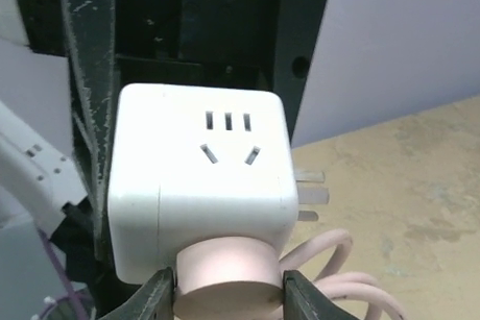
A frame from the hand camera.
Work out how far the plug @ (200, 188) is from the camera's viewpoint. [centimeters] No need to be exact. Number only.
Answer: 13
